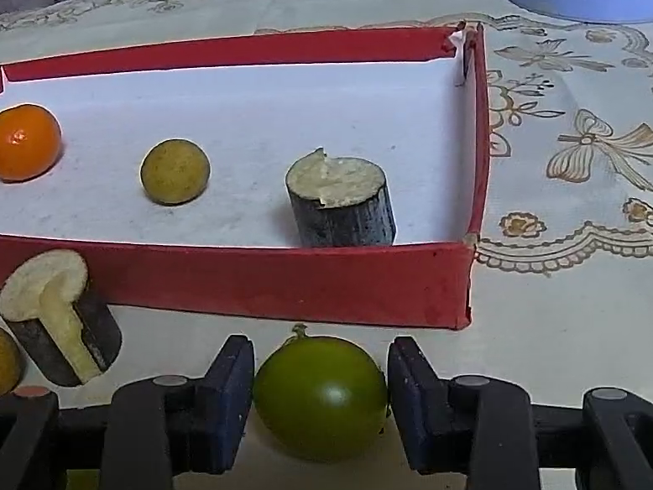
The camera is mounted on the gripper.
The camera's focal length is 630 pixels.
1. In a depth image where larger numbers mean farther from the camera, which would have the larger value, the round green fruit seen at x=321, y=398 or the dark stump seen at x=343, y=200?
the dark stump
2. Which direction, right or left, would the dark stump seen at x=343, y=200 need to go to end up on the other side of the yellowish round fruit seen at x=175, y=170 as seen by the camera?
left
3. In the image, which direction should the yellowish round fruit seen at x=175, y=170 be nudged to increase its distance from the round green fruit seen at x=321, y=398, left or right?
left
4. Would the round green fruit seen at x=321, y=398 need a longer hook than the yellowish round fruit seen at x=175, y=170 to pull it in to the camera?
no
